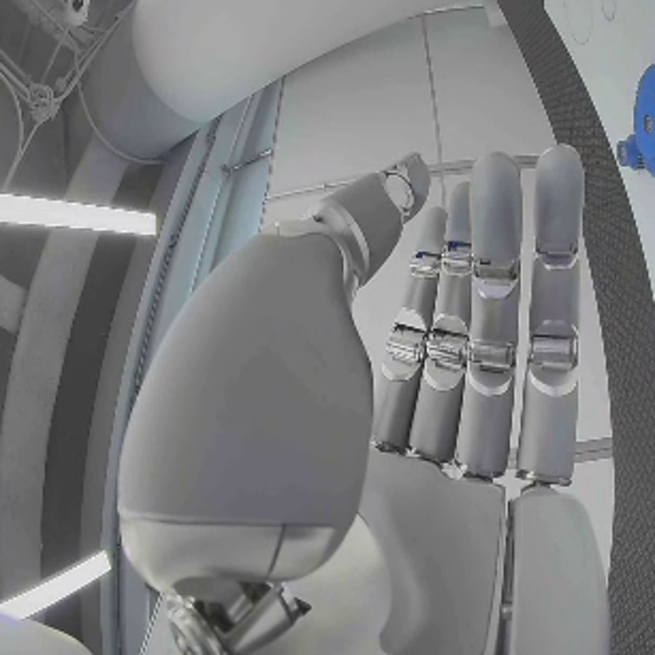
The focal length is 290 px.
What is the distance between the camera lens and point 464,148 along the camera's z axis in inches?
39.66

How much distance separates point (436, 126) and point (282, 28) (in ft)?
2.614

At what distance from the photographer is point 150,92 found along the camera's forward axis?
4.081 feet

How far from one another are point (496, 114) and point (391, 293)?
800 mm

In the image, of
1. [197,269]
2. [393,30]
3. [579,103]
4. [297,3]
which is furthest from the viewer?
[197,269]

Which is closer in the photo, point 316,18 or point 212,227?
point 316,18

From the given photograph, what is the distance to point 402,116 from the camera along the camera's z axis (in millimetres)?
1145

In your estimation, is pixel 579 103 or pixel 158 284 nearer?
pixel 579 103

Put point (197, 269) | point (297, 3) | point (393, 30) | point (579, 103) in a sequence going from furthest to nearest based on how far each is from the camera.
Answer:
point (197, 269)
point (393, 30)
point (297, 3)
point (579, 103)

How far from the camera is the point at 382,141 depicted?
3.806ft

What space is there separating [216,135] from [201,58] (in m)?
1.025

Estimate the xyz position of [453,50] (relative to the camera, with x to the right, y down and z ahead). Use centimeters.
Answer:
(62.2, -111.0, 108.8)

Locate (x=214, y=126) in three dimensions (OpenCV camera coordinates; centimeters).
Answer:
(-96.2, -129.4, 206.1)

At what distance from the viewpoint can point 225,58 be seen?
114.7cm

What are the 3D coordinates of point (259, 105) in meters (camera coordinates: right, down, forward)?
(-0.643, -1.567, 2.245)

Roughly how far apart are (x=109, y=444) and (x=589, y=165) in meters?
1.787

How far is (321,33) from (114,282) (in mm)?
1611

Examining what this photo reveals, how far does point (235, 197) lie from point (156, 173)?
0.645m

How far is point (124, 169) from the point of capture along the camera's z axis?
1608 mm

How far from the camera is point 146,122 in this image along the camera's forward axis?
1.418m

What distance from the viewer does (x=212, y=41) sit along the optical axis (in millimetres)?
1054

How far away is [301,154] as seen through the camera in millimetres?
1333

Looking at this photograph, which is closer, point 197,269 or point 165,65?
point 165,65
